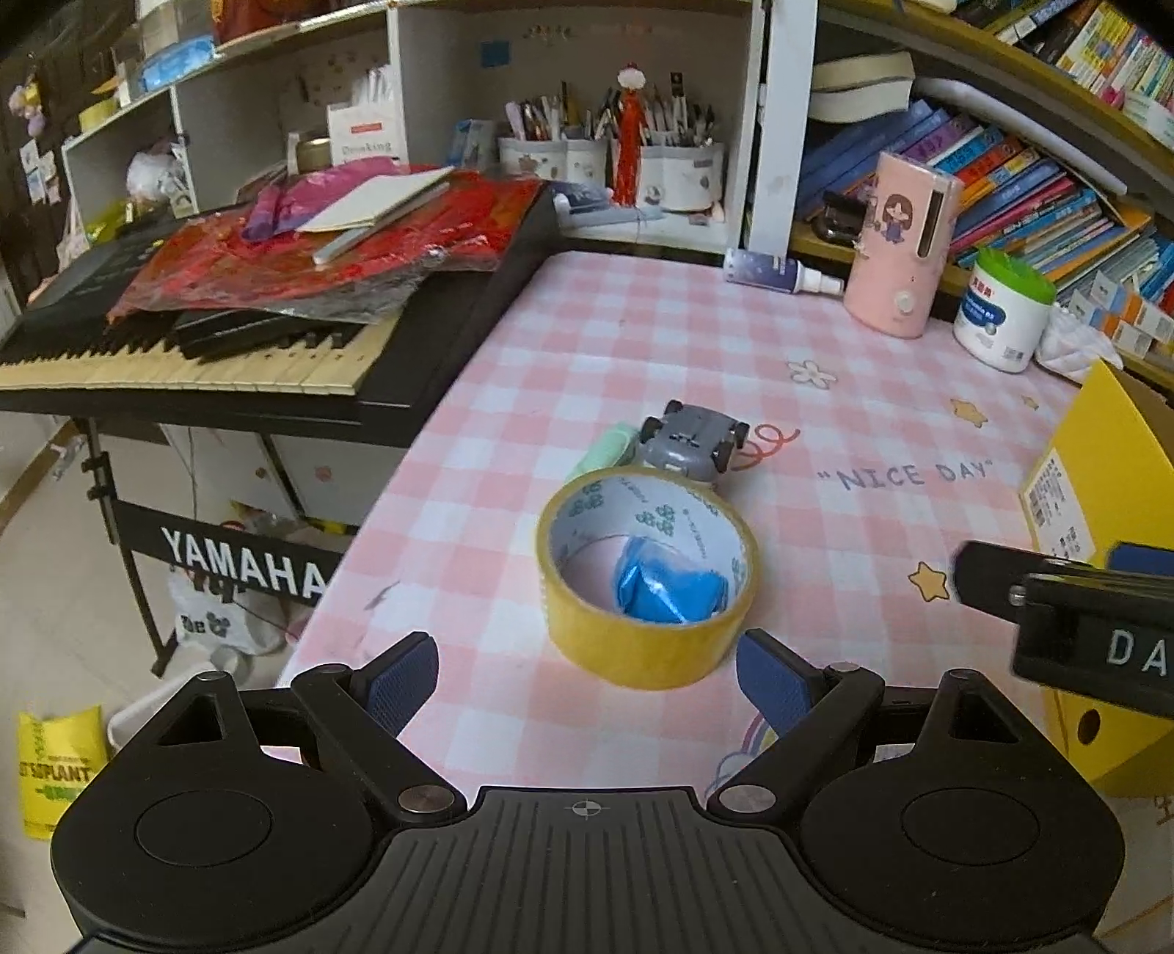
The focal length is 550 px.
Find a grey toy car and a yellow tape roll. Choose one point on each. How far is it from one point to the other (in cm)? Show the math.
Grey toy car: at (694, 442), depth ~ 24.4 cm
Yellow tape roll: at (645, 578), depth ~ 21.9 cm
Offset in the image plane ~ 6.3 cm
Depth offset = 24.4 - 21.9 = 2.5 cm
Straight-line distance = sqrt(offset in the image plane**2 + depth offset**2) = sqrt(6.3**2 + 2.5**2) = 6.8 cm
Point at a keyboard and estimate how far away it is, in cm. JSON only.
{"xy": [219, 360], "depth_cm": 36.4}
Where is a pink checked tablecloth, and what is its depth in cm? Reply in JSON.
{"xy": [844, 514], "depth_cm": 27.9}
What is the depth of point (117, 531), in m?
0.79
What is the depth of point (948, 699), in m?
0.08
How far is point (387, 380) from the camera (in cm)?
34.1
